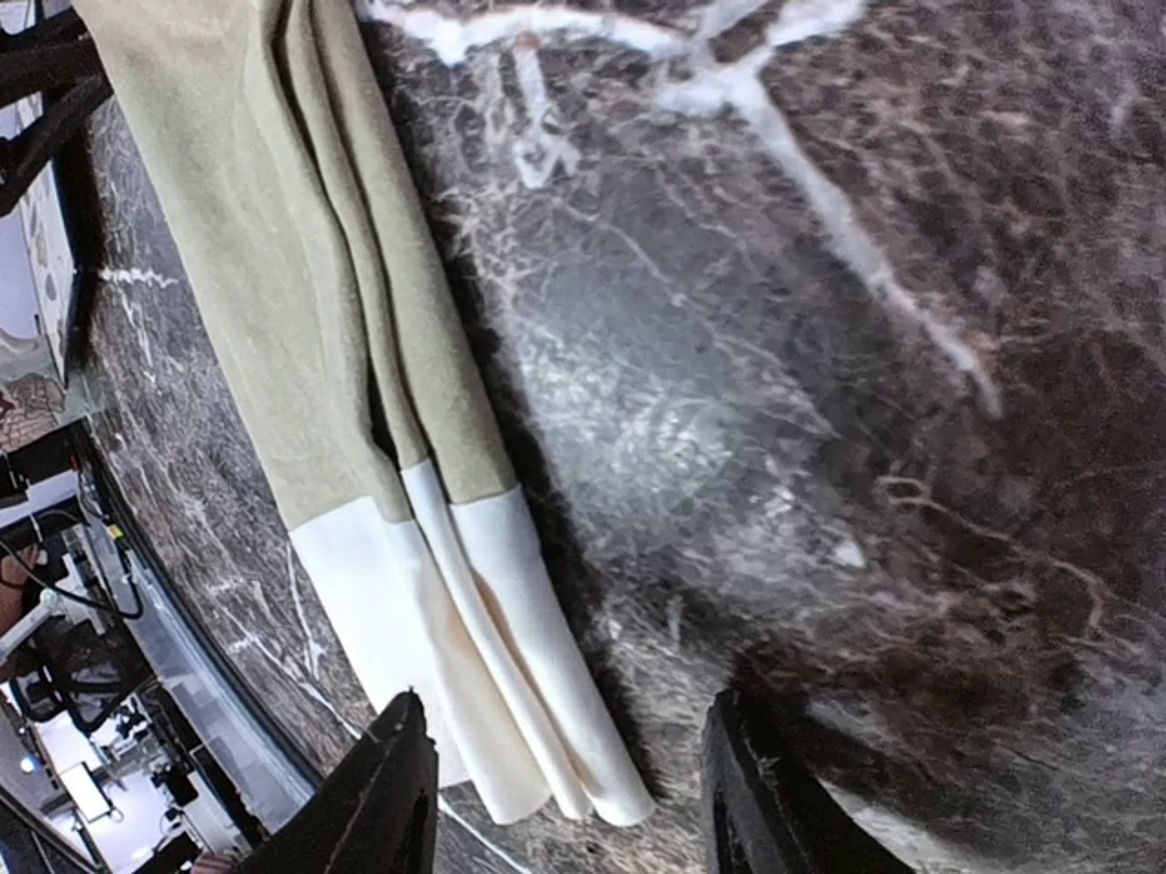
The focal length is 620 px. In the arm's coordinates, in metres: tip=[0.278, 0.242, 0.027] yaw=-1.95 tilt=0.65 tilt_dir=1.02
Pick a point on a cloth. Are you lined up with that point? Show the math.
Cloth: pixel (252, 104)
Where the gripper would land if it went straight down: (625, 696)
Offset right in the picture ≈ -0.072 m
Offset up in the picture ≈ 0.108 m
Picture right, in the arm's axes = (cos(yaw), sin(yaw)) = (cos(-1.95), sin(-1.95)) = (-0.370, -0.929)
Picture up, in the arm's axes = (-sin(yaw), cos(yaw)) = (0.929, -0.370)
Move = offset right * picture right + offset up * picture up = -0.072 * (-0.370, -0.929) + 0.108 * (0.929, -0.370) = (0.127, 0.027) m
Goal = tip + move = (0.278, 0.242) + (0.127, 0.027) = (0.405, 0.269) m
Length of the move = sqrt(0.127^2 + 0.027^2) = 0.130 m
Lined up (within 0.02 m)? 0.130 >= 0.02, so no
